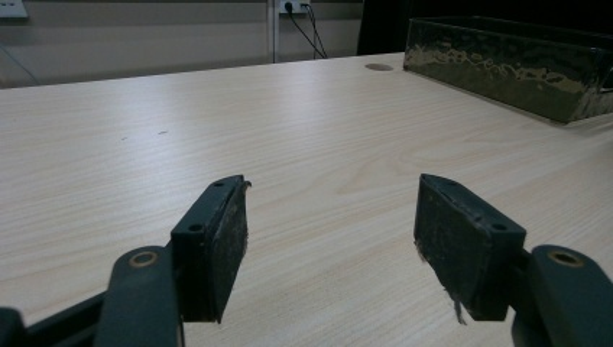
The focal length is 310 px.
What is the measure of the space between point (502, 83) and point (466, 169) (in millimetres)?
234

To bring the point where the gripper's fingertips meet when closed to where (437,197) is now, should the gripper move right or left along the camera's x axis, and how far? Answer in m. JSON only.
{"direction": "right", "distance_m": 0.026}

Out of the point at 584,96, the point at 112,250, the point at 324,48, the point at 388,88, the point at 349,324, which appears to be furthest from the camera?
the point at 324,48

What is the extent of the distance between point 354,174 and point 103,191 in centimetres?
20.8

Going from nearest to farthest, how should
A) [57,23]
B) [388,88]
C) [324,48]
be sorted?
[388,88], [57,23], [324,48]

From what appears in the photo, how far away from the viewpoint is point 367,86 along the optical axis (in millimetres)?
515

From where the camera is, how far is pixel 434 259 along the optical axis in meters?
0.09

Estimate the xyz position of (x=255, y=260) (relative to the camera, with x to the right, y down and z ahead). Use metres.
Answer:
(-0.032, 0.054, 0.193)

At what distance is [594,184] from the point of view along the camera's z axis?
0.29m

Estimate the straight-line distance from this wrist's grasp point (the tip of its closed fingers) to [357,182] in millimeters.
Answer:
164

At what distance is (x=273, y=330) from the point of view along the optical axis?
156 millimetres

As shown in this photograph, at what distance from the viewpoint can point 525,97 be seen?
1.413ft

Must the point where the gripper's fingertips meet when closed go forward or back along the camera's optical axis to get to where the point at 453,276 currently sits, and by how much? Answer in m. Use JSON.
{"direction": "back", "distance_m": 0.034}

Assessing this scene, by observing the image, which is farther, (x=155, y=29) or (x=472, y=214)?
(x=155, y=29)

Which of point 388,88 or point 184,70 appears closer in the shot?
point 388,88

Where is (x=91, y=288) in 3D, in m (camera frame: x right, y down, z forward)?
(-0.118, 0.063, 0.171)

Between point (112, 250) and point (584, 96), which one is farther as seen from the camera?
point (584, 96)

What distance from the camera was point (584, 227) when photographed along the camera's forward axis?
237 millimetres

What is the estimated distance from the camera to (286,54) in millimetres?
1714

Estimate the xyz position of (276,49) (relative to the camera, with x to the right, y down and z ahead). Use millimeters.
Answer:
(-160, -663, 1677)

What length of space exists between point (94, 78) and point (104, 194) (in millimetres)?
1375

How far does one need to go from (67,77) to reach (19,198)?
1.37 meters

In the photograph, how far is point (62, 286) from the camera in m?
0.17

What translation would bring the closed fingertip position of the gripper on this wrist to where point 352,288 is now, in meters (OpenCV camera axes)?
(0.016, 0.059, 0.067)

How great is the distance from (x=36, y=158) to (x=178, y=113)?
145 mm

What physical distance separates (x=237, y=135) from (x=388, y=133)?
17.1 cm

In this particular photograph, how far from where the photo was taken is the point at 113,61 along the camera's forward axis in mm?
1312
